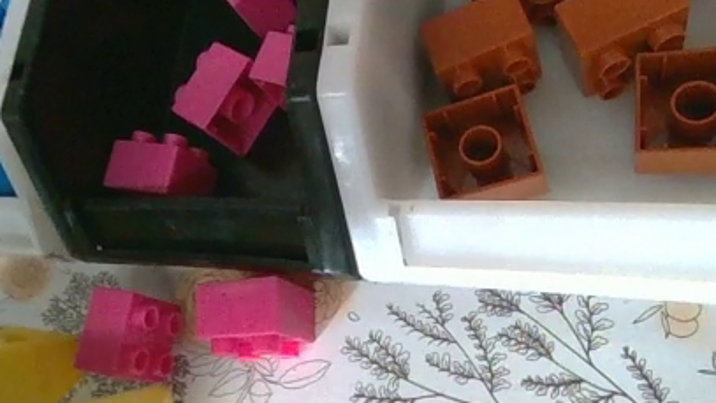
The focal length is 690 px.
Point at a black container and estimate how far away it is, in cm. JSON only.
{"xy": [124, 13], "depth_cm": 27.9}
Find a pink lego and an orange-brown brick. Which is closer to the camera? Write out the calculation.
Pink lego: pixel (131, 333), depth ≈ 25.2 cm
Orange-brown brick: pixel (482, 48), depth ≈ 21.4 cm
Compare the depths: 21.4 < 25.2
Closer to the camera: orange-brown brick
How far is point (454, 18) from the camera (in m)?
0.219
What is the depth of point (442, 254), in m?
0.197
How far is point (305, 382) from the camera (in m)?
0.246
